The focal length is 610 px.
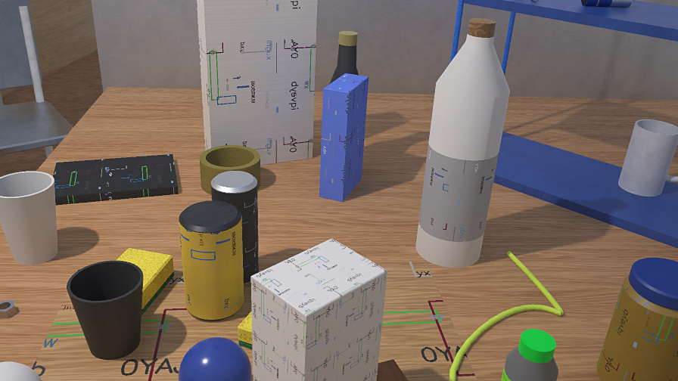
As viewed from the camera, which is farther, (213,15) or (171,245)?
(213,15)

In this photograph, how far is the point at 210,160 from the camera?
0.984m

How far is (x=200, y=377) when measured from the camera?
53.2 centimetres

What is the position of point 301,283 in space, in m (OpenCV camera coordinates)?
(-0.029, 0.072, 0.471)

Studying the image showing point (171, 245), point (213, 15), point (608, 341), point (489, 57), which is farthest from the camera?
point (213, 15)

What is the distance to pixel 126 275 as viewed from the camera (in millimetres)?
638

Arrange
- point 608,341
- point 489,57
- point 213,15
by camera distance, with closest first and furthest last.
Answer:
point 608,341 < point 489,57 < point 213,15

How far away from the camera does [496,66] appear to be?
70.3 cm

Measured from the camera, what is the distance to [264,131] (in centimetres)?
102.9

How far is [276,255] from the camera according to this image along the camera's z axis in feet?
2.648

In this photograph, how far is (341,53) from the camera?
3.186ft

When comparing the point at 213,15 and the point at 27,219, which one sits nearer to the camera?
the point at 27,219

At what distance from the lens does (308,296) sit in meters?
0.457

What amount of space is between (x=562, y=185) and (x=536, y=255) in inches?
8.64

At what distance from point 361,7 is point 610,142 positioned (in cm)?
60.1

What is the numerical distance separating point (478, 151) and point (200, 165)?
0.440 metres

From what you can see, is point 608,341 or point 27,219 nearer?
point 608,341

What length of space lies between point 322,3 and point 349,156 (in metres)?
0.546

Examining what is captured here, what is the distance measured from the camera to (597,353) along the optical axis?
2.183ft

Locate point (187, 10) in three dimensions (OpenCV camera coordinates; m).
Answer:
(-0.331, -0.392, 1.328)

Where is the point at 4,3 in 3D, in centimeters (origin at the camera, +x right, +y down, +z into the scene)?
(-118.8, -66.6, 216.4)

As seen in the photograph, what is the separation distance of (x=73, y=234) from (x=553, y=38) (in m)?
1.124

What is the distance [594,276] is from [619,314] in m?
0.221
